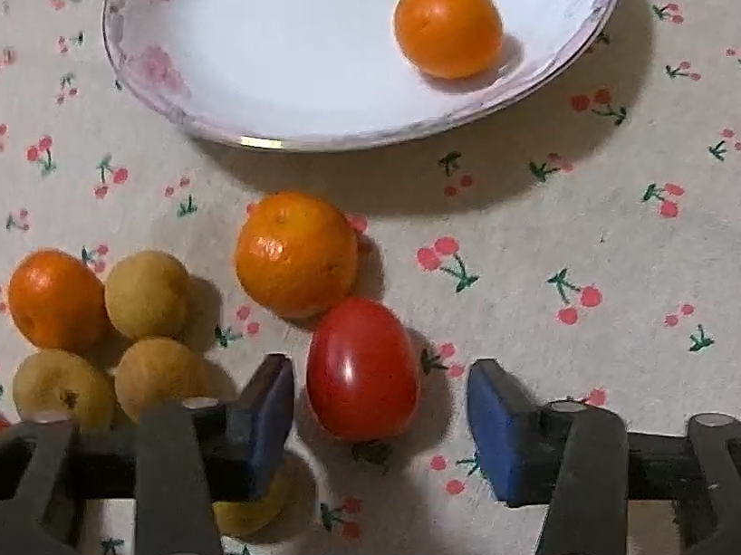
Looking at the image, the white floral plate seen at (247,22) is positioned relative to the orange seen at (298,243) in this vertical direction: up.
With the camera unmoved, the horizontal direction the white floral plate seen at (247,22) must move in to be centred is right.
